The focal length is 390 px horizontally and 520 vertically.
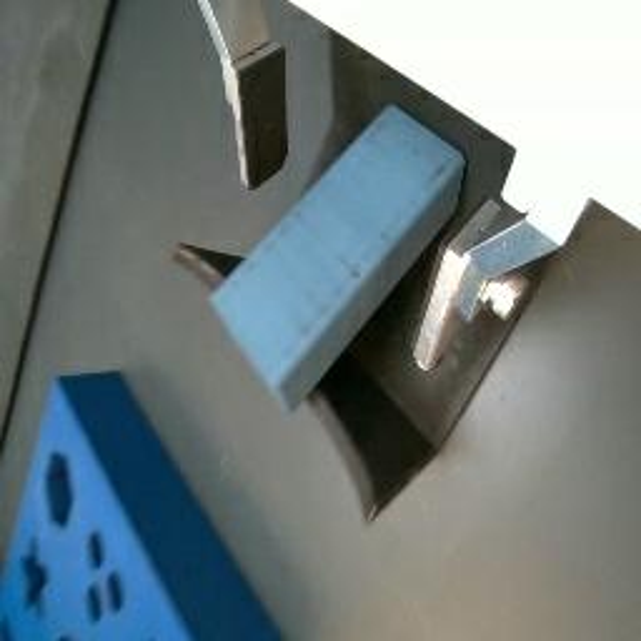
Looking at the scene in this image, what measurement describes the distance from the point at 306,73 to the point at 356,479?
17.8 centimetres

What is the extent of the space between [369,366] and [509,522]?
0.080 m

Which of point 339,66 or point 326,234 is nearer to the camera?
point 326,234

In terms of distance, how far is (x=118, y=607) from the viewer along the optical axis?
247 millimetres

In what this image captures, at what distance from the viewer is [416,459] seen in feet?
0.528

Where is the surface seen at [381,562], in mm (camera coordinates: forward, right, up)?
(201, 35, -92)

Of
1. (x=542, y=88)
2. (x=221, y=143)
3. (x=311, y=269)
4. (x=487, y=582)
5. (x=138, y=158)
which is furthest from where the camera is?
(x=138, y=158)

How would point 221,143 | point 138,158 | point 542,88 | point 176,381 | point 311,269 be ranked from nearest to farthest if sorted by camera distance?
point 542,88, point 311,269, point 221,143, point 176,381, point 138,158

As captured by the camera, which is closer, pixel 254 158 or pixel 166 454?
pixel 254 158

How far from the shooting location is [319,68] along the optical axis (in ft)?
0.735

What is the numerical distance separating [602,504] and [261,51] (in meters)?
0.181

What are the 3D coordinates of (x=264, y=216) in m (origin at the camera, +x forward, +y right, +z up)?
(0.245, -0.030, 0.050)

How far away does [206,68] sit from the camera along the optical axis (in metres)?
0.274

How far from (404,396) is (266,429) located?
0.093 meters

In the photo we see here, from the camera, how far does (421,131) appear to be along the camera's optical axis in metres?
0.162

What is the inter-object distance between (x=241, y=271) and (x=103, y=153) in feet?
0.884

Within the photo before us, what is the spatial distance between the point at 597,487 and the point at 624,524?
0.041ft

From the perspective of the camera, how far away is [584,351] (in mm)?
155

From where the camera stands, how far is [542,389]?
163mm

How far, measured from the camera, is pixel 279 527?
0.236m

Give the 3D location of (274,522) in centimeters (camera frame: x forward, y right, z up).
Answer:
(23.8, -2.4, -9.1)

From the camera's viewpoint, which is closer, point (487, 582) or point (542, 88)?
point (542, 88)

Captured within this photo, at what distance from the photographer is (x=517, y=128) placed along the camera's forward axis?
0.220 ft
